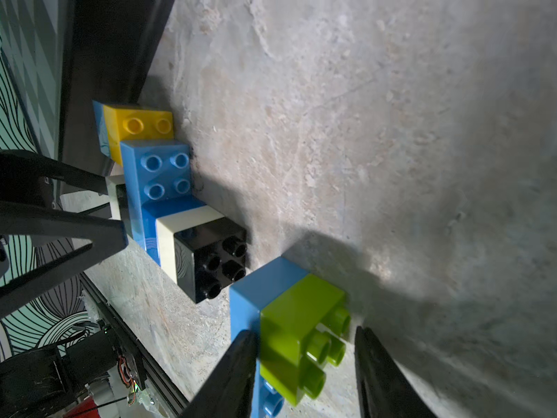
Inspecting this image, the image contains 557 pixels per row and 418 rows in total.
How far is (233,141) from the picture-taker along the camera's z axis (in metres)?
0.121

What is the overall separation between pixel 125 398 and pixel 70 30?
1.605 feet

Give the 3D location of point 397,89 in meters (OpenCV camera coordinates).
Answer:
(0.037, -0.034, 0.068)

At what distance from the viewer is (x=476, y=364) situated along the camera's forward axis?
0.073 m

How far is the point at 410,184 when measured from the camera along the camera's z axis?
73 mm

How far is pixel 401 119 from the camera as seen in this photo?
0.070 meters

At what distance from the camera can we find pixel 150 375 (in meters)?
0.358

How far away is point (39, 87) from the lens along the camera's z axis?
215mm

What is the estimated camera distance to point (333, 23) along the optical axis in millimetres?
76

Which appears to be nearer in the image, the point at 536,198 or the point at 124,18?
the point at 536,198

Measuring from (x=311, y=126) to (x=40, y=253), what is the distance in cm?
72.8

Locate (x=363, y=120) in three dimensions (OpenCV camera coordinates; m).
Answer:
(0.029, -0.028, 0.077)

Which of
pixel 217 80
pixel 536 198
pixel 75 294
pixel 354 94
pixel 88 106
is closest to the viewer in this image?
pixel 536 198

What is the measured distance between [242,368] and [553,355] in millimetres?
92

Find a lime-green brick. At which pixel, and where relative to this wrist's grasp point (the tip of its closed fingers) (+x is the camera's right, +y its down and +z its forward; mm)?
(296,326), offset (-4, -11, -12)

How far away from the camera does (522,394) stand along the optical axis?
0.220 feet

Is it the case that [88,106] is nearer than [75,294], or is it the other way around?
[88,106]

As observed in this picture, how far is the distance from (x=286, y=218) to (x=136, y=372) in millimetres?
407
